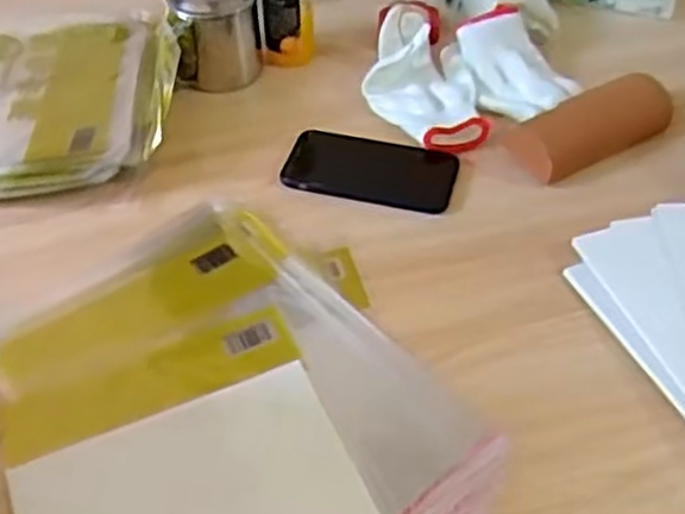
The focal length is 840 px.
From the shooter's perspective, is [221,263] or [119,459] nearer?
[119,459]

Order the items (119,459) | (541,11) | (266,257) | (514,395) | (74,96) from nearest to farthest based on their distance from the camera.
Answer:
1. (119,459)
2. (514,395)
3. (266,257)
4. (74,96)
5. (541,11)

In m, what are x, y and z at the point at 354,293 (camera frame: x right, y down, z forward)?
(0.010, 0.028, 0.652)

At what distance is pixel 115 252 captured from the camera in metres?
0.687

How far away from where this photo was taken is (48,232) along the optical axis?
0.698 metres

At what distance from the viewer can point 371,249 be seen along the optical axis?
2.233 feet

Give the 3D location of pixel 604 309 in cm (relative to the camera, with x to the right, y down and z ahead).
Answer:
(19.6, 4.0, 63.0)

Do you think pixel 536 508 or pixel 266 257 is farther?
pixel 266 257

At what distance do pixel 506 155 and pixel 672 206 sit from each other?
14.5 centimetres

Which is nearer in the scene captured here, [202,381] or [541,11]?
[202,381]

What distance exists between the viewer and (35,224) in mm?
703

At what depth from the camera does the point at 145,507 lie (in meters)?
0.505

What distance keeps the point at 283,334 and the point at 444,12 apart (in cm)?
44.8

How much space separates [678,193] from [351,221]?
27.3cm

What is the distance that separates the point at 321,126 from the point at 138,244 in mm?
215

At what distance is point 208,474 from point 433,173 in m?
0.349

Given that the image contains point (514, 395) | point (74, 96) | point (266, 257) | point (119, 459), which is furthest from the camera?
point (74, 96)

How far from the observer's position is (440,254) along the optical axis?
0.679 meters

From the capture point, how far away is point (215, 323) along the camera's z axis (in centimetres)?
63.2

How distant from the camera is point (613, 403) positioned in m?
0.582

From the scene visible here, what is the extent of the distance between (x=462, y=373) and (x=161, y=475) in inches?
8.86

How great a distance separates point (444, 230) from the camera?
0.696 metres

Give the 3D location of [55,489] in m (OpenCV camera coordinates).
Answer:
(-0.176, 0.143, 0.515)
